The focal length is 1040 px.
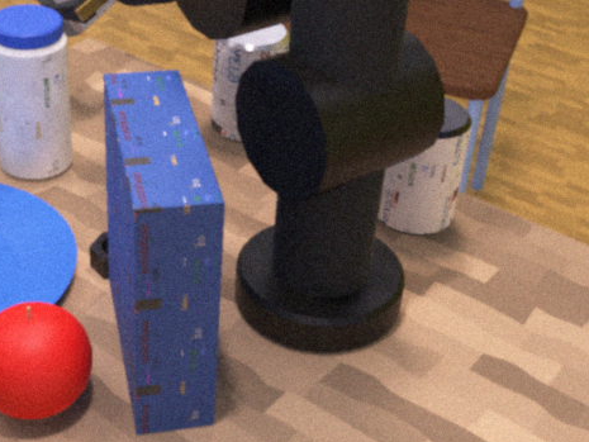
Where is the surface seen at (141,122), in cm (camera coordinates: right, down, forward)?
(-10.3, -6.6, 69.5)

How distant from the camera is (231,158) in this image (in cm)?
102.4

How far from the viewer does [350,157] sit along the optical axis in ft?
2.32

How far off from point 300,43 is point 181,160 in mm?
119

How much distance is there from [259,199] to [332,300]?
7.59 inches

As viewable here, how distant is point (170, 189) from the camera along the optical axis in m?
0.63

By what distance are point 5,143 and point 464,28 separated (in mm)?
1301

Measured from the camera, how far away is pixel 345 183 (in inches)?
29.14

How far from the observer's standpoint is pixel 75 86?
43.91 inches

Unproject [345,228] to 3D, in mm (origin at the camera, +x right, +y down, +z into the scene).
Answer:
(37, 6, 773)

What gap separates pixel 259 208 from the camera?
3.149 ft

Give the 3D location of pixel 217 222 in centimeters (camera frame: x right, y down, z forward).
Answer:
(-4.7, 0.1, 63.6)

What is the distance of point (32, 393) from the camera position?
69.0 cm

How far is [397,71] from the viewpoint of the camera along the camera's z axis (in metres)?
0.72

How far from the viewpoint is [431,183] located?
90.6 centimetres
